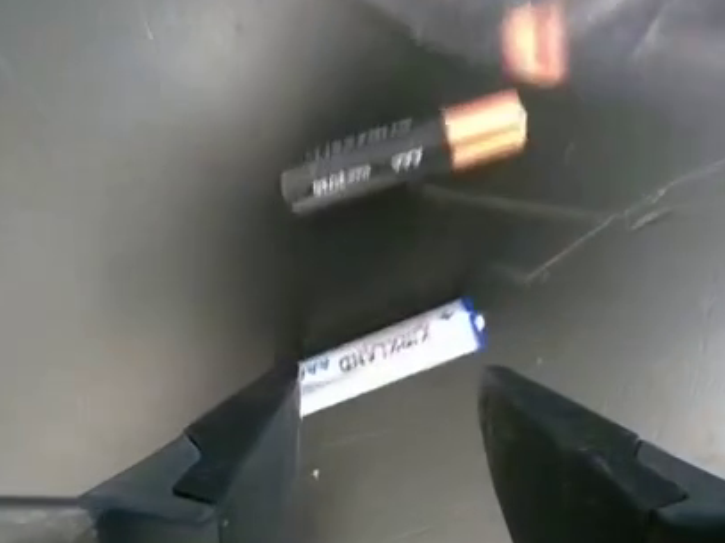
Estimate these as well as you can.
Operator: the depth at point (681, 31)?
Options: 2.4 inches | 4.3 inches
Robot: 4.3 inches
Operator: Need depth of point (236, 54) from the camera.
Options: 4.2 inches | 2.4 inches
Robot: 4.2 inches
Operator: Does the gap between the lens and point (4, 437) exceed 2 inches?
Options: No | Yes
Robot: Yes
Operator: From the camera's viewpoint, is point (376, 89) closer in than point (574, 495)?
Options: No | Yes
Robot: No
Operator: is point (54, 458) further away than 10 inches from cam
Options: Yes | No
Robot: No
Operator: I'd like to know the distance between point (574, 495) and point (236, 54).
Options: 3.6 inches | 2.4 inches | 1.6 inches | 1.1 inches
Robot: 3.6 inches
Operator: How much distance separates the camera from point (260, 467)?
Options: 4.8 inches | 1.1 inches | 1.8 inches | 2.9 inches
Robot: 2.9 inches
